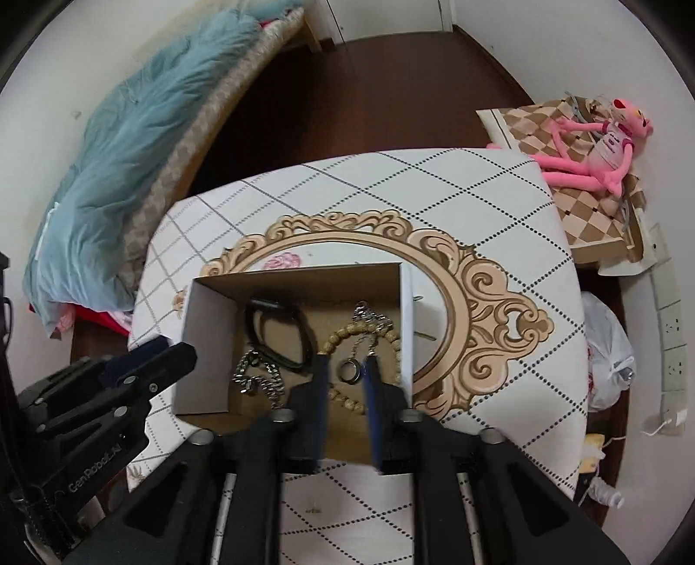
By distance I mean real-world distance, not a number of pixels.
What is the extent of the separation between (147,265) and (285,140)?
0.934 meters

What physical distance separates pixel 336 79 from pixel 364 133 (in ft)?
2.026

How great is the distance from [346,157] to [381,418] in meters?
0.290

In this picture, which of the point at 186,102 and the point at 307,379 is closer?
the point at 307,379

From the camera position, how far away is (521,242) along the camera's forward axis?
20.2cm

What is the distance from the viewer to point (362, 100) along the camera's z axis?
99.3cm

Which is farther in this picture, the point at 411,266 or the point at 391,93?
the point at 391,93

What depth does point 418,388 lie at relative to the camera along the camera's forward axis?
0.634ft

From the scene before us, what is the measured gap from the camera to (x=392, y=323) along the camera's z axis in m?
0.210

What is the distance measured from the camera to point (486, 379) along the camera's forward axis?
180 mm

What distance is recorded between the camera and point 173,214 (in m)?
0.365

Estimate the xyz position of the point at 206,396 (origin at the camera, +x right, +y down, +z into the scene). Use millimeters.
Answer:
(-124, 90, 204)

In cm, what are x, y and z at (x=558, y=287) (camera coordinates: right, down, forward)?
(18.6, -0.7, 18.0)

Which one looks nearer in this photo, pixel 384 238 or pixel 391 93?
pixel 384 238

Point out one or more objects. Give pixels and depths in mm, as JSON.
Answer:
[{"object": "shallow brown cardboard box", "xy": [209, 313], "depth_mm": 216}]

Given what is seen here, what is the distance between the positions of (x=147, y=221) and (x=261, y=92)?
57.43 inches

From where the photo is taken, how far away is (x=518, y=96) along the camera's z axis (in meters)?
0.756

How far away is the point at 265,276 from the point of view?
187 mm
